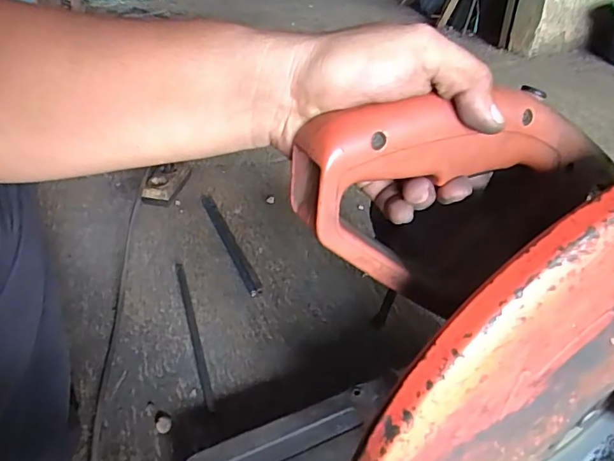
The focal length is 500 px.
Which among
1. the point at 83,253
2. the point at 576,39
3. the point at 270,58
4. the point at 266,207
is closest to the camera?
the point at 270,58

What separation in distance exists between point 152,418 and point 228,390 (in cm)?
10.3

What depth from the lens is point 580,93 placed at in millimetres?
1638

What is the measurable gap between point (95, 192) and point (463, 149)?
98.2 cm

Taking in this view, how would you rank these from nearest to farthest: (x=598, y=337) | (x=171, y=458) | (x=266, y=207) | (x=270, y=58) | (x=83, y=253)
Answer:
(x=270, y=58), (x=598, y=337), (x=171, y=458), (x=83, y=253), (x=266, y=207)

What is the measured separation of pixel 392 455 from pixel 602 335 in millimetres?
123

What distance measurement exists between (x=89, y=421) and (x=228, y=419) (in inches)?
7.13

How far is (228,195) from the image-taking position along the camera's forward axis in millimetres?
1053

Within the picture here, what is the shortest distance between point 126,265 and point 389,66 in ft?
2.507

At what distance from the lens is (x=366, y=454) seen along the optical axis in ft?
0.809

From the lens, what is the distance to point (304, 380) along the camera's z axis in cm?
68.3

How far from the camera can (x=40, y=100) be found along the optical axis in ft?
0.822

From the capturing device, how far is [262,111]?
0.810ft

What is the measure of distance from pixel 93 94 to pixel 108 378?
56.4 centimetres

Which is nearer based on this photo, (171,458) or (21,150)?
(21,150)

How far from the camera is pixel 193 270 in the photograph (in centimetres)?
88.4

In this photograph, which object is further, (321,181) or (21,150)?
(21,150)

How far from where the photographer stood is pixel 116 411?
66.4cm

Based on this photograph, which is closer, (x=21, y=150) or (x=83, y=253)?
(x=21, y=150)

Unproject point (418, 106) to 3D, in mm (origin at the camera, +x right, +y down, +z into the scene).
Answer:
(54, -61, 245)

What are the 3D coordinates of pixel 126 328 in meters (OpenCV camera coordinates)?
(-0.280, 0.152, 0.778)

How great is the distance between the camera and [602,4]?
1.738m

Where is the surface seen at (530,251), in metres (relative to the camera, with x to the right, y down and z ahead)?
(0.100, 0.009, 0.225)
